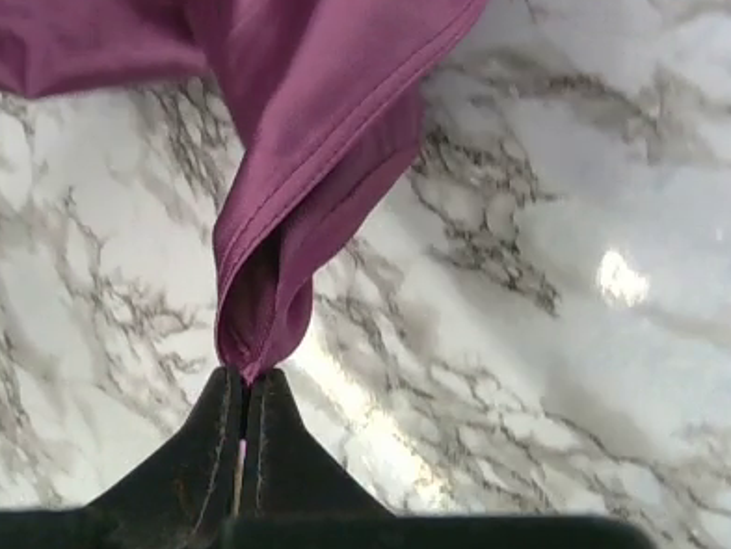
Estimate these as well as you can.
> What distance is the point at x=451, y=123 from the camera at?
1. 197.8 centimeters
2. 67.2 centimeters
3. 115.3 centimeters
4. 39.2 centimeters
4. 39.2 centimeters
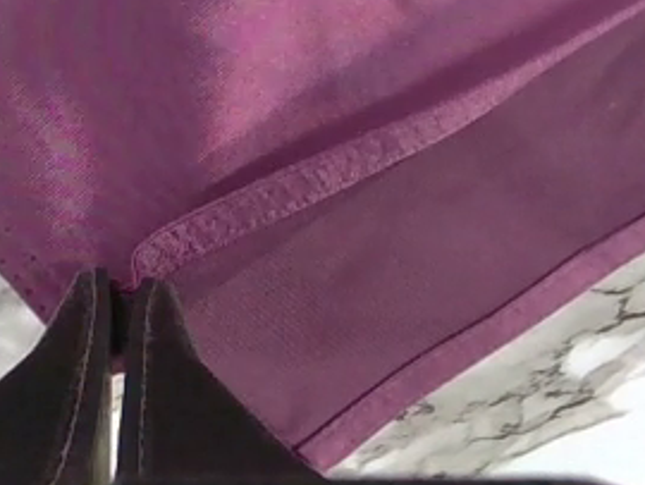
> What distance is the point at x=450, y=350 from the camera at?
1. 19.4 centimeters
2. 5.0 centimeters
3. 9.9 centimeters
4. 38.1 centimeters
1. 19.4 centimeters
